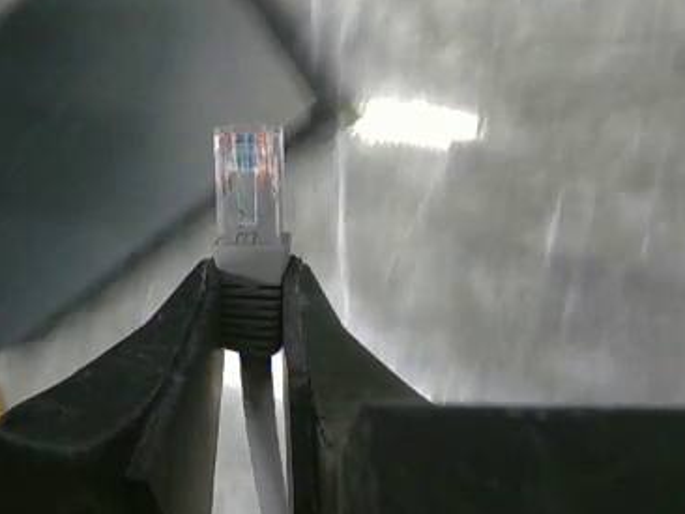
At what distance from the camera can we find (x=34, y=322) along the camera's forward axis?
256 mm

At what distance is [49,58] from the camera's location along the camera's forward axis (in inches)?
9.38

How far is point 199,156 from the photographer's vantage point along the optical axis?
8.86 inches

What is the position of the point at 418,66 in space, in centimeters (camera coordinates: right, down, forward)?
(2.3, -5.8, 22.4)

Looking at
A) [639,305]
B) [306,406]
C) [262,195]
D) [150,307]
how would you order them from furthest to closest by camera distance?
[150,307] > [639,305] > [262,195] > [306,406]

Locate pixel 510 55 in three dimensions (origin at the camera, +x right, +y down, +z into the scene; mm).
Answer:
(49, -59, 215)

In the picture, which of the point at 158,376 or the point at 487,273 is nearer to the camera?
the point at 158,376

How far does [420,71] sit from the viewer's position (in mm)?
224

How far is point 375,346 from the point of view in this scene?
241mm

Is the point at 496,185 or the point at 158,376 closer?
the point at 158,376

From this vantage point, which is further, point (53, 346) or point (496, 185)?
point (53, 346)

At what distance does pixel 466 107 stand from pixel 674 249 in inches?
2.72

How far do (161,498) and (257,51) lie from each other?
0.546ft

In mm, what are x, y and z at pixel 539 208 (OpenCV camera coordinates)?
(57, -14, 218)

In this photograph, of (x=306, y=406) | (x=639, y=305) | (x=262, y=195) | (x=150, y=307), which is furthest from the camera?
(x=150, y=307)

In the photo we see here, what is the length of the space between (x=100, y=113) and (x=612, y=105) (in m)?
0.157

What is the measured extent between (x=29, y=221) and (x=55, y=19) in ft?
0.232

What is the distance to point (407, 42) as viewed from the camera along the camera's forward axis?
224mm

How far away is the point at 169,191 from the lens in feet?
0.756

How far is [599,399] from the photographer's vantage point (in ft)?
0.723

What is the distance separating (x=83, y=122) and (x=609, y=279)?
0.559 feet

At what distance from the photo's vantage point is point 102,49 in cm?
23.1

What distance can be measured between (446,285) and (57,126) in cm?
13.9
